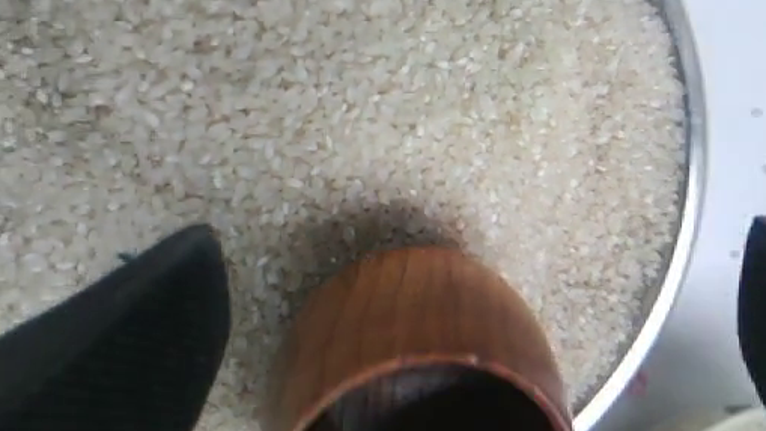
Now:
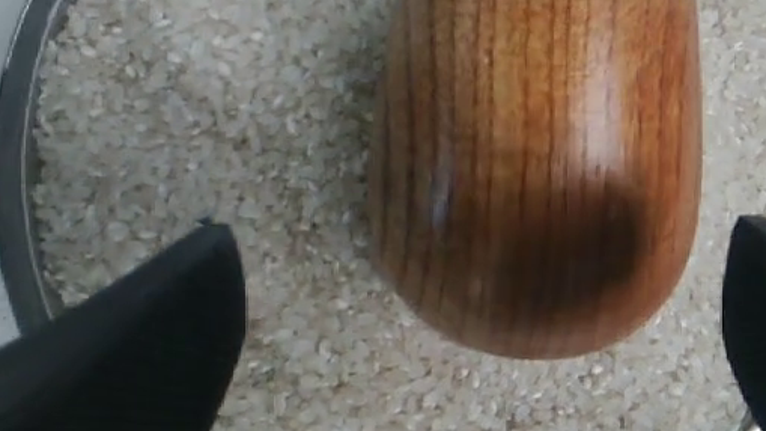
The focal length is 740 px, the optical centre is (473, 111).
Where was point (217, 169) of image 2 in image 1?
[140, 212]
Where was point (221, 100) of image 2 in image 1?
[147, 147]
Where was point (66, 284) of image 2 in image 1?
out of view
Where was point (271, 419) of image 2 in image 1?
hidden
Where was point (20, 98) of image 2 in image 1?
out of view
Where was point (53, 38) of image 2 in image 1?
out of view
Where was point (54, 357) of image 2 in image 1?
on the gripper
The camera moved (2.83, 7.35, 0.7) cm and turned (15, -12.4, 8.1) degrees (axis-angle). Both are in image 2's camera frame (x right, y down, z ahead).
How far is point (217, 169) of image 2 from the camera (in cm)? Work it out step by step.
Same point in image 1: (140, 212)
Lens distortion: small
Without the rotation = (140, 212) rotated by (-15, 12.4, -8.1) degrees = (331, 443)
Shift in y = 443 - 169 = 274 px
Pixels from centre = 443 - 111 = 332 px
Depth = (focal length · move down - pixels from centre · move ahead) / shift = (740 · 7.35 - 332 · 0.7) / 274 = (5439 - 232.4) / 274 = 5206.6 / 274 = 19.0 cm
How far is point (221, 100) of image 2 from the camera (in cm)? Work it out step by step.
Same point in image 1: (147, 147)
Lens distortion: small
Without the rotation = (147, 147) rotated by (-15, 12.4, -8.1) degrees = (334, 374)
Shift in y = 374 - 100 = 274 px
Pixels from centre = 374 - 111 = 263 px
Depth = (focal length · move down - pixels from centre · move ahead) / shift = (740 · 7.35 - 263 · 0.7) / 274 = (5439 - 184.1) / 274 = 5254.9 / 274 = 19.2 cm
